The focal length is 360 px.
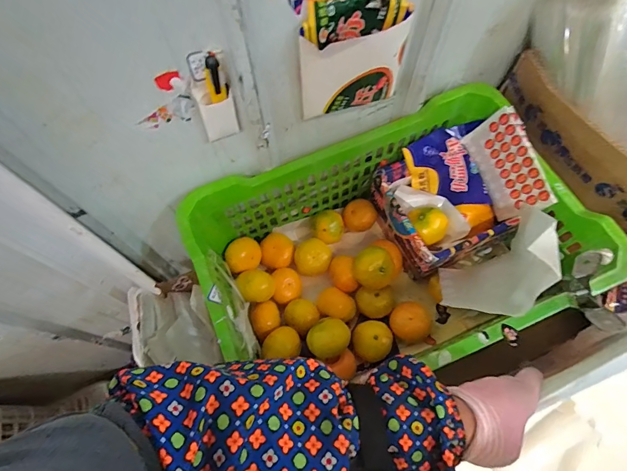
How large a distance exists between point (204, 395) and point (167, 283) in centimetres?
34.4

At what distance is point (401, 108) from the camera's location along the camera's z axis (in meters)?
0.51

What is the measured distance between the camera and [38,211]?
0.35m

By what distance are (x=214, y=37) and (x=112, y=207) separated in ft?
0.78

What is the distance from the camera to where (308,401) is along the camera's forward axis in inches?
10.55

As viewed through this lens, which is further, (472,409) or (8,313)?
(8,313)

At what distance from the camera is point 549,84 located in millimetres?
460

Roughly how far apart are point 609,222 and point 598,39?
0.20 m

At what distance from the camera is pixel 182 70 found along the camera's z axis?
317mm

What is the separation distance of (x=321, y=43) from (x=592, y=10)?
0.29 meters

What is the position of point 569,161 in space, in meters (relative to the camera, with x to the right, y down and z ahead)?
(0.345, -0.100, 0.479)

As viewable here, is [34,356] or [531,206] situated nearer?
[531,206]

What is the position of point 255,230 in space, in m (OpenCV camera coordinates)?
(-0.101, -0.008, 0.617)

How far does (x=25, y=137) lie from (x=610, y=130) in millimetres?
608

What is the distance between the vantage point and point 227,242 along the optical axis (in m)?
0.58

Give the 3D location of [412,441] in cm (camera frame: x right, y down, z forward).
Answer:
(7.7, 16.1, 27.8)

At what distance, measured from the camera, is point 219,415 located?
240 millimetres

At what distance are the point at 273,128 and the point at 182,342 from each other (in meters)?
0.32

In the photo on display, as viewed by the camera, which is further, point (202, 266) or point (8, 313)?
point (8, 313)

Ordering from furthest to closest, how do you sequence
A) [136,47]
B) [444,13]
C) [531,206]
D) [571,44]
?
1. [531,206]
2. [571,44]
3. [444,13]
4. [136,47]

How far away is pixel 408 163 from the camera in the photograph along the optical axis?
558mm

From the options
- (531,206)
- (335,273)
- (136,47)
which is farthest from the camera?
(335,273)

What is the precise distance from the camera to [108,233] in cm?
44.5
